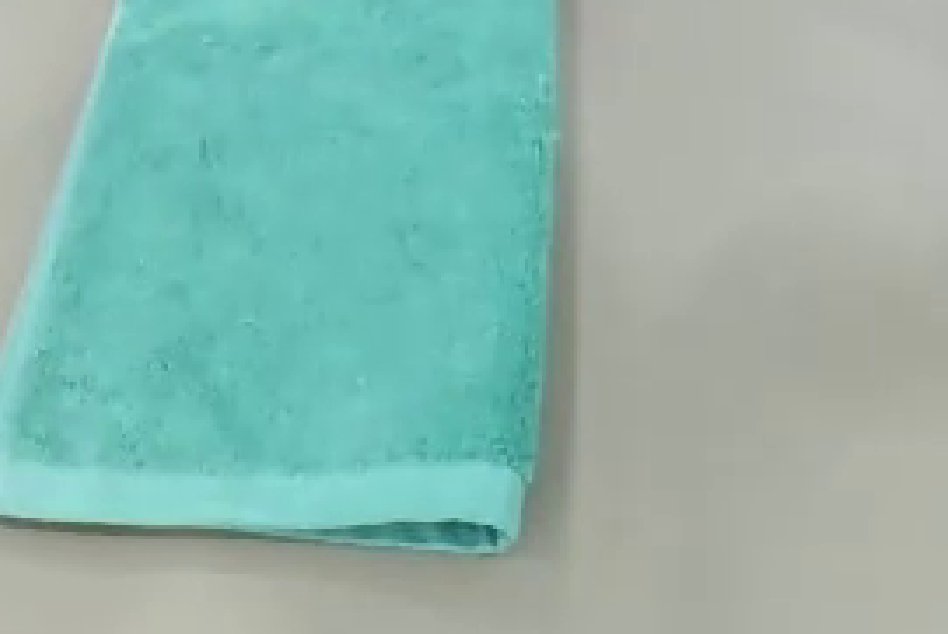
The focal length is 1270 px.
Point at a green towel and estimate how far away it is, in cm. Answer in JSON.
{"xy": [274, 334], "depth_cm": 40.2}
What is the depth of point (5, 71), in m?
0.469
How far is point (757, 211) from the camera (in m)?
0.426
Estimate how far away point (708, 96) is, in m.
0.453
